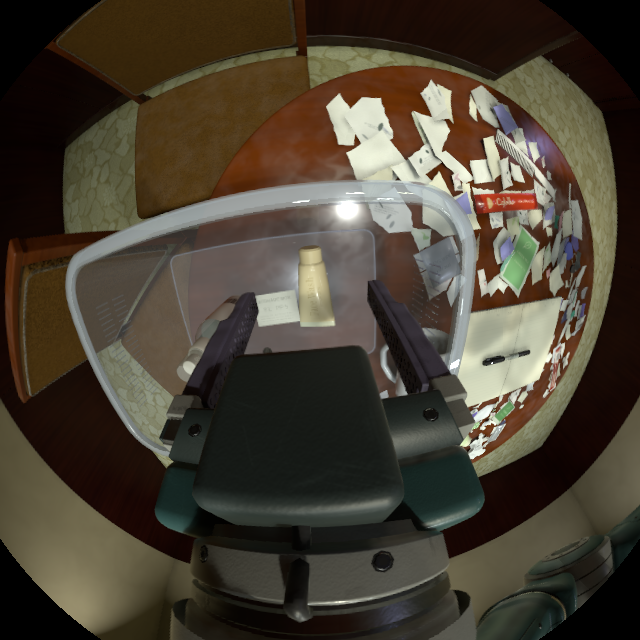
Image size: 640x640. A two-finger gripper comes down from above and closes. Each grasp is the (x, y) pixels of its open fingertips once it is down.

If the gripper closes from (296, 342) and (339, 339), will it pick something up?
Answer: No

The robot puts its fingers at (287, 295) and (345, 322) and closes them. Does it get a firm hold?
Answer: Yes

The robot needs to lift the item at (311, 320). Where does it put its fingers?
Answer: [[290, 289], [338, 286]]

